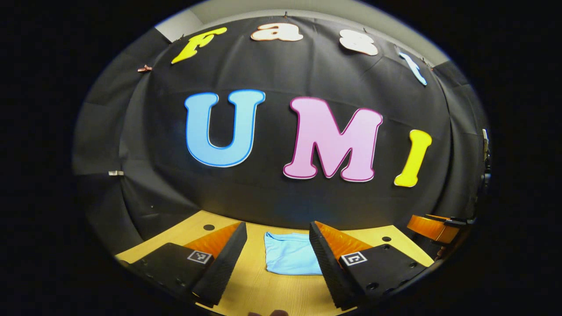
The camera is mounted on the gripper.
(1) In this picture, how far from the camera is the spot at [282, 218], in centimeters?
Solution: The camera is separated from the spot at [282, 218] by 54.5cm.
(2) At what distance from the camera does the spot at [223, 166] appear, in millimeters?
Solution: From where the picture was taken, the spot at [223, 166] is about 491mm away.
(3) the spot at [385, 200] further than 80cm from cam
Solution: No
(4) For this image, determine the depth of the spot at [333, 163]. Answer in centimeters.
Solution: The camera sees the spot at [333, 163] at a depth of 46.3cm.
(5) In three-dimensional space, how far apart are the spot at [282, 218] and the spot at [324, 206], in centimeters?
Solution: The direct distance between the spot at [282, 218] and the spot at [324, 206] works out to 18.0cm.
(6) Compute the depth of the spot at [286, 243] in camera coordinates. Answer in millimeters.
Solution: Measured from the camera, the spot at [286, 243] is 490mm away.
